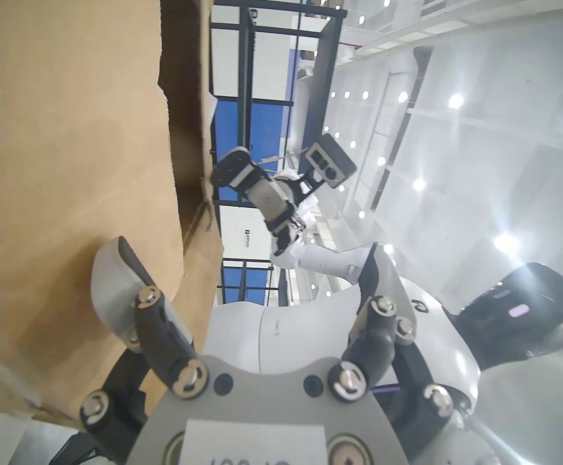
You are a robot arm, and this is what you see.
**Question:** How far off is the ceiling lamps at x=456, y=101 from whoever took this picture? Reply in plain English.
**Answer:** In camera coordinates, the ceiling lamps at x=456, y=101 has a depth of 154.8 in.

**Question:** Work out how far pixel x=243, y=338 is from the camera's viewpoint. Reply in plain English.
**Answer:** The z-distance from the camera to pixel x=243, y=338 is 18.7 in.

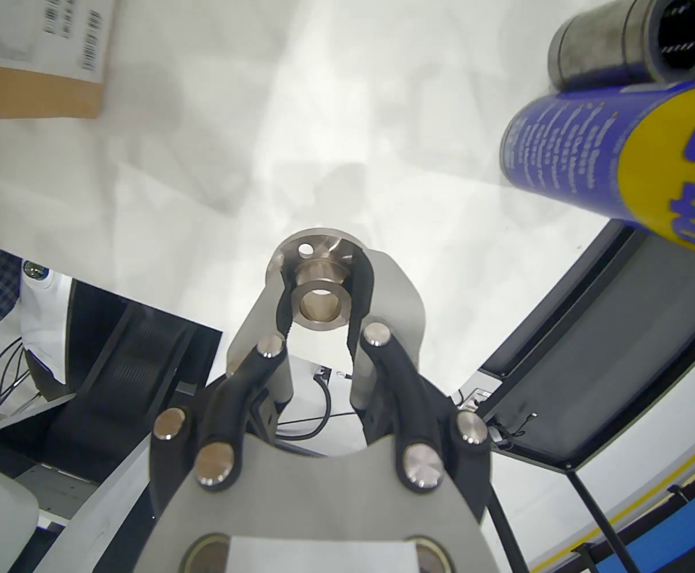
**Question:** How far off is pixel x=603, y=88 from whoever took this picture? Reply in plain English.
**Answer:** In camera coordinates, pixel x=603, y=88 has a depth of 5.3 in.

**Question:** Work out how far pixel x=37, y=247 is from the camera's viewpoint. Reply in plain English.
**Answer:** The z-distance from the camera to pixel x=37, y=247 is 8.2 in.

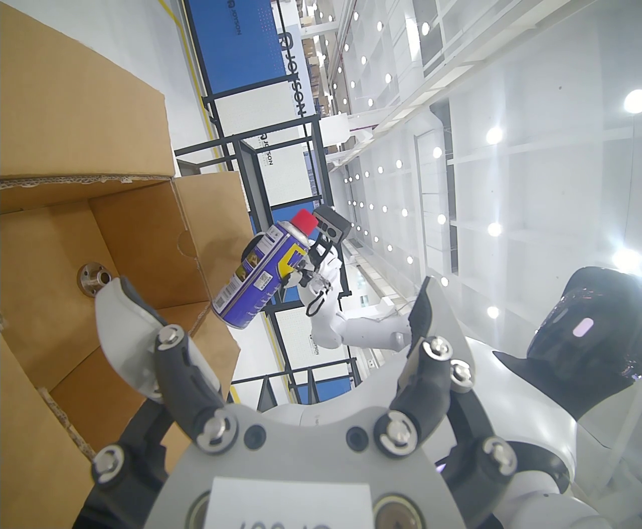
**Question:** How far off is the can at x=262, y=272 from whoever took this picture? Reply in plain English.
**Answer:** In camera coordinates, the can at x=262, y=272 has a depth of 12.9 in.

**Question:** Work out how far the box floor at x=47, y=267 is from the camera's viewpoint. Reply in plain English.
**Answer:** The z-distance from the camera to the box floor at x=47, y=267 is 11.6 in.

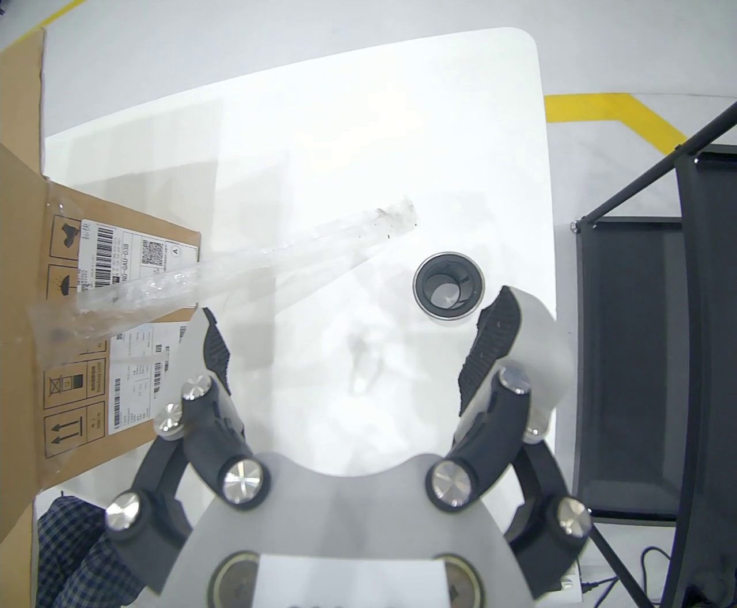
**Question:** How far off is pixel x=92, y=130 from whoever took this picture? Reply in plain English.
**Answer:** In camera coordinates, pixel x=92, y=130 has a depth of 16.1 in.

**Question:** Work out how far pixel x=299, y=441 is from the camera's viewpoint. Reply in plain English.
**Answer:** The z-distance from the camera to pixel x=299, y=441 is 11.8 in.

